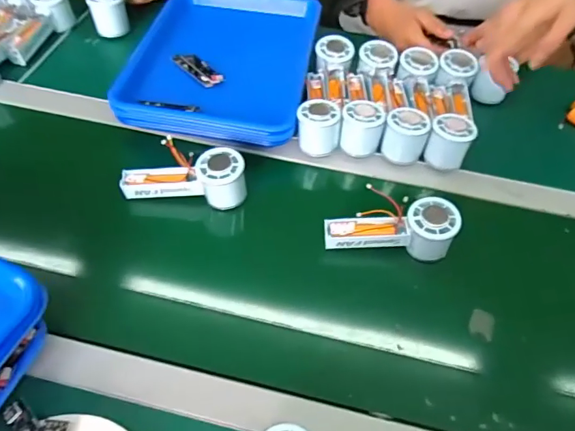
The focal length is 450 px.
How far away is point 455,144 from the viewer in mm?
594

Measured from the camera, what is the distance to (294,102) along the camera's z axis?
2.098 feet

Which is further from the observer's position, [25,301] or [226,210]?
[226,210]

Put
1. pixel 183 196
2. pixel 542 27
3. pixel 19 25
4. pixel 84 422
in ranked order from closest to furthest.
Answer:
1. pixel 84 422
2. pixel 542 27
3. pixel 183 196
4. pixel 19 25

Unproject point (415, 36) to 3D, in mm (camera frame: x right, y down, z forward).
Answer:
(200, -280, 710)

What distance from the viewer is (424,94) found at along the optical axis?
0.66m

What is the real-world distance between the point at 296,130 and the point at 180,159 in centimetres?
16.1

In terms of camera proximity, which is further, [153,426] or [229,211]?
[229,211]

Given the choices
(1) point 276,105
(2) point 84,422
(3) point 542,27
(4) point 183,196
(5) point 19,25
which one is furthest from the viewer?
(5) point 19,25

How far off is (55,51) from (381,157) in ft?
1.86

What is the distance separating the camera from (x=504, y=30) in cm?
47.7

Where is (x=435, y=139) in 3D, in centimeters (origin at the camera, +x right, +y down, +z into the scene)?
(19.6, -10.0, 59.9)

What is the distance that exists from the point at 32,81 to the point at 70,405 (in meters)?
0.53

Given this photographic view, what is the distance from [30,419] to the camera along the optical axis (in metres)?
0.40

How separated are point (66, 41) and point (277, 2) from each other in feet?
1.20

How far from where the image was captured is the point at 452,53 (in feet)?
2.24

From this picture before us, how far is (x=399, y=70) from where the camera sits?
0.68m

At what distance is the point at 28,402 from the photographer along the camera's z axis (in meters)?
0.41

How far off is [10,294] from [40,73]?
463 mm

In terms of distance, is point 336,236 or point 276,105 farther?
point 276,105

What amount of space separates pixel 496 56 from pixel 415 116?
137mm

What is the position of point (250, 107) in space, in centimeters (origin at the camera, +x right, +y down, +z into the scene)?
(-5.3, -15.3, 63.8)

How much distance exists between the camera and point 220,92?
0.66 metres
